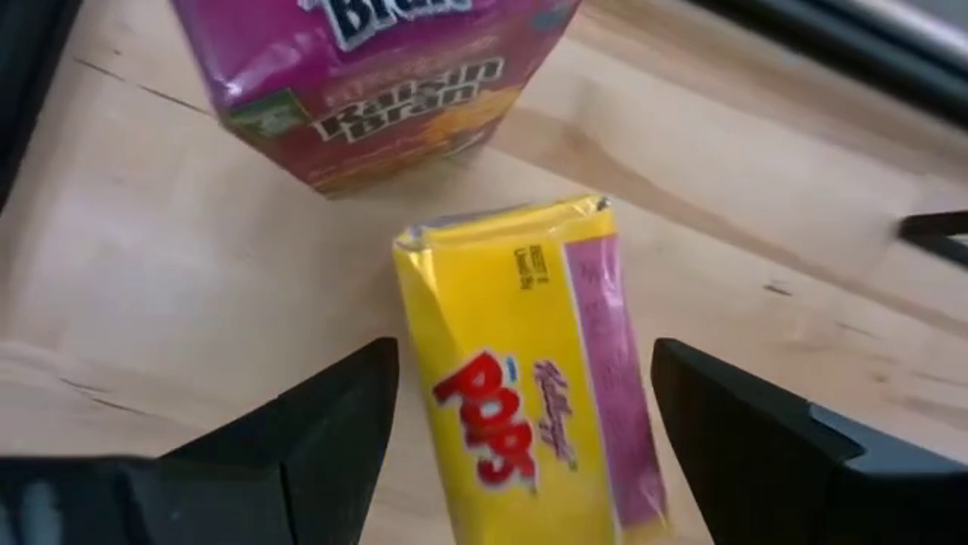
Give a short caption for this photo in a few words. Gripper over a small cereal box
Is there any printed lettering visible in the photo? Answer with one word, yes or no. Yes
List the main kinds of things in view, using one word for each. Boxes, gripper, tabletop
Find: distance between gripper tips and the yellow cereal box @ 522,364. approximately 20 millimetres
